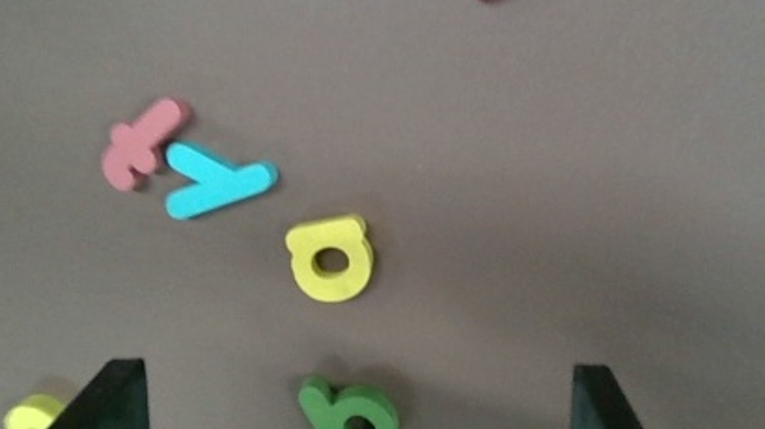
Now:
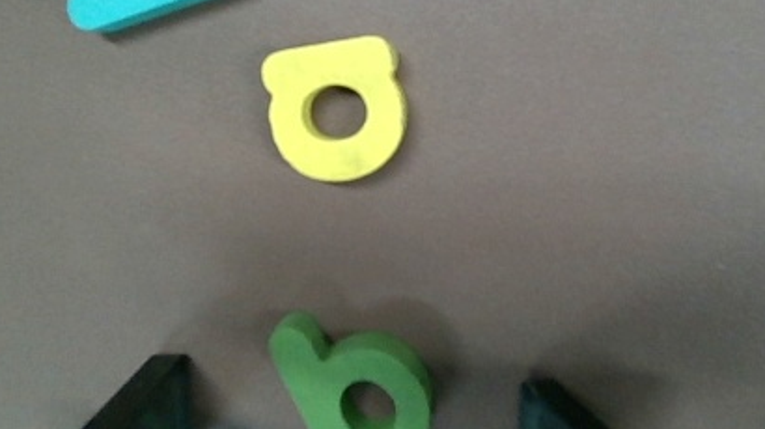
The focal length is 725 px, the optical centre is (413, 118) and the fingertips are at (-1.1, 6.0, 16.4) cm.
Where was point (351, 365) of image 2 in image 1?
[348, 407]
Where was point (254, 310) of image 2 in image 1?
[288, 377]
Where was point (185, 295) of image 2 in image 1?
[244, 370]
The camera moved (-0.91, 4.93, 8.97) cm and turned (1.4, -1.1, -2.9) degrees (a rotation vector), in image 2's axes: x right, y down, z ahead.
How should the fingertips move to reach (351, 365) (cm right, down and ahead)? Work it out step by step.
Same point in image 1: (348, 407)
Lens distortion: small
With the camera's turn undone = (348, 407) rotated by (-1.4, 1.1, 2.9) degrees = (346, 424)
Parallax in y = 424 - 365 = 59 px
Pixels from centre = 424 - 118 = 306 px
Depth = (focal length * move down - pixels from centre * move ahead) / parallax = (725 * 4.93 - 306 * 8.97) / 59 = (3574.25 - 2744.82) / 59 = 829.43 / 59 = 14.1 cm
Right of the camera = (x - centre x) * depth / focal length = (351 - 413) * 14.1 / 725 = -1.2 cm
Down from the camera = (y - centre y) * depth / focal length = (365 - 118) * 14.1 / 725 = 4.8 cm
Offset = (right, down, depth) - fingertips = (-1.2, 4.8, 14.1) - (-1.1, 6.0, 16.4) = (-0.1, -1.2, -2.3) cm
Is that point where the fingertips would close? maybe
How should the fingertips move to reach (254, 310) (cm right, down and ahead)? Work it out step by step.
Same point in image 1: (288, 377)
Lens distortion: small
With the camera's turn undone = (288, 377) rotated by (-1.4, 1.1, 2.9) degrees = (288, 390)
Parallax in y = 390 - 310 = 80 px
Pixels from centre = 390 - 118 = 272 px
Depth = (focal length * move down - pixels from centre * move ahead) / parallax = (725 * 4.93 - 272 * 8.97) / 80 = (3574.25 - 2439.84) / 80 = 1134.41 / 80 = 14.2 cm
Right of the camera = (x - centre x) * depth / focal length = (254 - 413) * 14.2 / 725 = -3.1 cm
Down from the camera = (y - centre y) * depth / focal length = (310 - 118) * 14.2 / 725 = 3.8 cm
Offset = (right, down, depth) - fingertips = (-3.1, 3.8, 14.2) - (-1.1, 6.0, 16.4) = (-2.0, -2.2, -2.2) cm
Is that point where the fingertips would close? no
